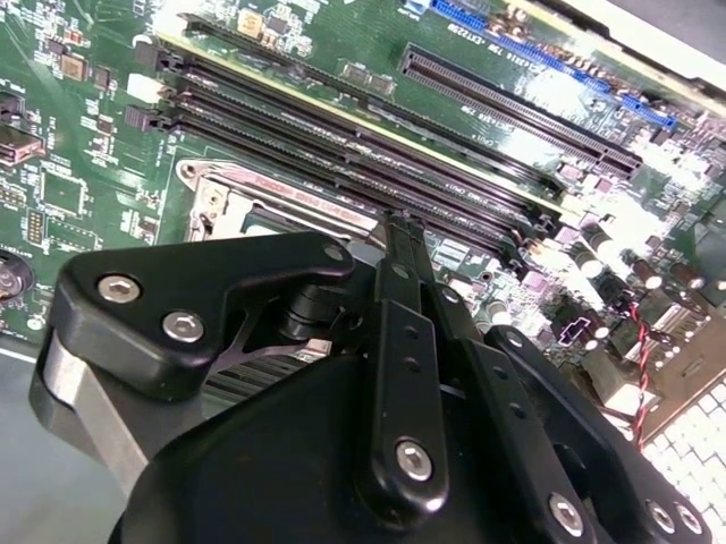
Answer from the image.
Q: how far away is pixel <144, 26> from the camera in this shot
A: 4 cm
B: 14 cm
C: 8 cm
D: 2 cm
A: B: 14 cm
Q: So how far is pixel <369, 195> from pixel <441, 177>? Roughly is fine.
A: 3 cm
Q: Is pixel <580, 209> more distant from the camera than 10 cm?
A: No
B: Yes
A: B: Yes
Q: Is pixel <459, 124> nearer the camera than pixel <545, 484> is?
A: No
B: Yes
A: A: No
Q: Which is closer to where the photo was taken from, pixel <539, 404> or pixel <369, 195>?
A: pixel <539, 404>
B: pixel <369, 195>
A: A: pixel <539, 404>
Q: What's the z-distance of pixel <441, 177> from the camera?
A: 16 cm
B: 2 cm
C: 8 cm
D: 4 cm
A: A: 16 cm
